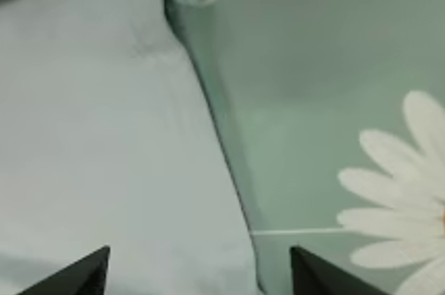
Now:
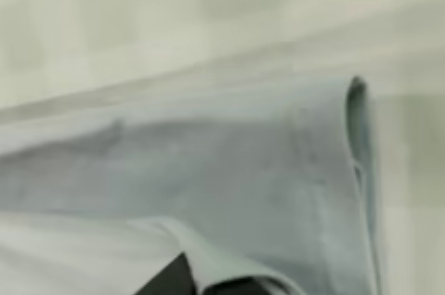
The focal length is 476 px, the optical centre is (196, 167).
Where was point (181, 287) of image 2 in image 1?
on the gripper
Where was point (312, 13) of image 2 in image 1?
out of view
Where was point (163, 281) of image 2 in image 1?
on the gripper
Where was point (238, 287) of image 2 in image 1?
on the gripper
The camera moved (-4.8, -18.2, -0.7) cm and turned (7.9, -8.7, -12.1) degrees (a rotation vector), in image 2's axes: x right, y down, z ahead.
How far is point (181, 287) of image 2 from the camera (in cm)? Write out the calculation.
Match in image 1: it moves with the camera, so can't triangulate
Depth ≈ 15.0 cm
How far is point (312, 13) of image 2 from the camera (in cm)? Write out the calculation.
Match in image 1: out of view, so can't triangulate
Depth ≈ 18.5 cm
